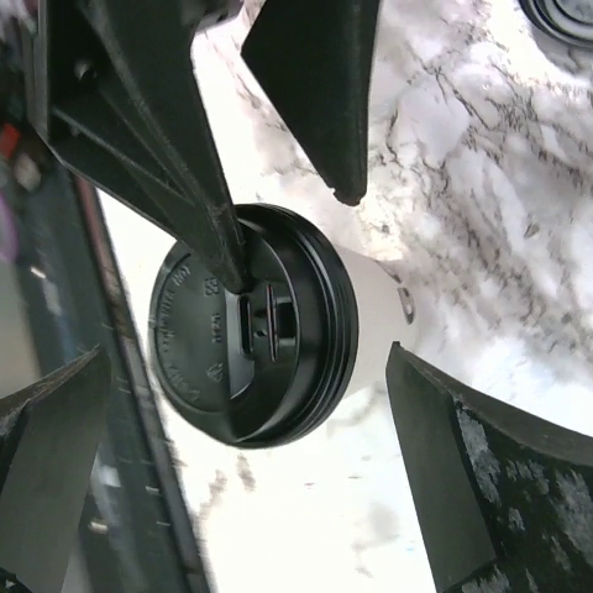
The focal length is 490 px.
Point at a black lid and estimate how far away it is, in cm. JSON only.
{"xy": [255, 365], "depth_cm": 16.2}
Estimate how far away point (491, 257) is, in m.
0.228
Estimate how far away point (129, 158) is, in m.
0.143
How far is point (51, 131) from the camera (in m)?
0.148
